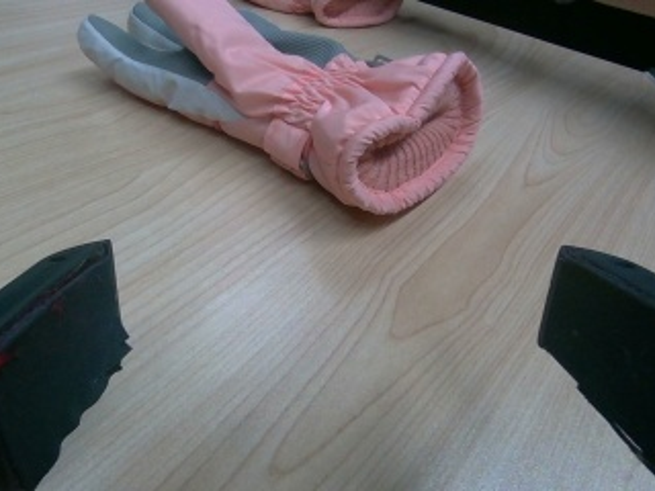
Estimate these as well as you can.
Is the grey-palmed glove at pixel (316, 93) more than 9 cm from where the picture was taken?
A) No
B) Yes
B
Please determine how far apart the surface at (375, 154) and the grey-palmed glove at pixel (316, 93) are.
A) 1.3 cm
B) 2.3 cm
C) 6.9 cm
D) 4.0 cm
D
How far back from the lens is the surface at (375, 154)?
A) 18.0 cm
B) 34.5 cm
A
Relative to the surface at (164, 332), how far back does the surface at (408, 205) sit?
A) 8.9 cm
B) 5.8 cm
B
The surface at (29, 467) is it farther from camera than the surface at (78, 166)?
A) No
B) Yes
A
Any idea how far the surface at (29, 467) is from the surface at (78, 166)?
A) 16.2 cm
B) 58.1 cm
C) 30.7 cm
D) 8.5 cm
A
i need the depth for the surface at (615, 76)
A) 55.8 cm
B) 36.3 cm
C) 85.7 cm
B
